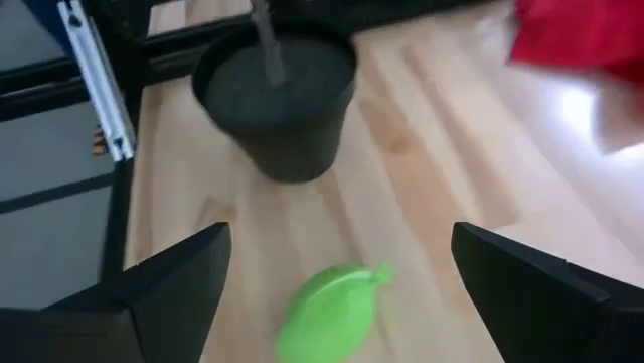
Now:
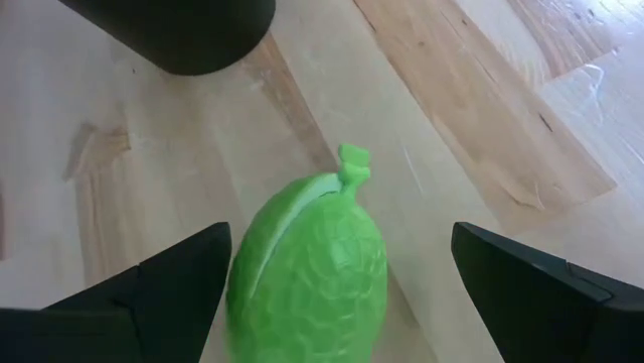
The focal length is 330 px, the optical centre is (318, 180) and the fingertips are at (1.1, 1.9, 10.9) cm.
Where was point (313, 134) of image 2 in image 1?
[350, 237]
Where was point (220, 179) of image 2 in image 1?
[292, 250]
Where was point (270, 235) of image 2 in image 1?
[322, 285]
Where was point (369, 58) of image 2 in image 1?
[388, 201]
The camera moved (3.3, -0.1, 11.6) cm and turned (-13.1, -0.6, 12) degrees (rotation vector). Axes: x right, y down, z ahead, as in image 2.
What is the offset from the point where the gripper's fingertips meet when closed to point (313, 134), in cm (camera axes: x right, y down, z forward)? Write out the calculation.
Same point in image 1: (350, 237)
Lens distortion: small
With the camera's turn undone = (350, 237) rotated by (13.1, 0.6, -12) degrees = (356, 153)
Shift in x = 356 − 313 = 43 px
Pixels from centre = 356 − 318 = 38 px
Depth = (focal length × move right − pixels from centre × move ahead) / shift = (330 × 3.3 − 38 × 11.6) / 43 = (1089 − 440.8) / 43 = 648.2 / 43 = 15.1 cm
Right of the camera = (x − centre x) × depth / focal length = (313 − 318) × 15.1 / 330 = -0.2 cm
Down from the camera = (y − centre y) × depth / focal length = (134 − 180) × 15.1 / 330 = -2.1 cm
From the fingertips = (right, down, depth) − fingertips = (-0.2, -2.1, 15.1) − (1.1, 1.9, 10.9) = (-1.3, -4.0, 4.2) cm
Would closing now pinch that exact spot? no
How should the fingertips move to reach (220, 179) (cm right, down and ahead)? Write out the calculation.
Same point in image 1: (292, 250)
Lens distortion: small
With the camera's turn undone = (292, 250) rotated by (13.1, 0.6, -12) degrees = (303, 177)
Shift in x = 303 − 220 = 83 px
Pixels from centre = 303 − 318 = -15 px
Depth = (focal length × move right − pixels from centre × move ahead) / shift = (330 × 3.3 − (-15) × 11.6) / 83 = (1089 − (-174)) / 83 = 1263 / 83 = 15.2 cm
Right of the camera = (x − centre x) × depth / focal length = (220 − 318) × 15.2 / 330 = -4.5 cm
Down from the camera = (y − centre y) × depth / focal length = (179 − 180) × 15.2 / 330 = 0.0 cm
From the fingertips = (right, down, depth) − fingertips = (-4.5, 0.0, 15.2) − (1.1, 1.9, 10.9) = (-5.6, -1.9, 4.3) cm
Would closing now pinch that exact spot? no
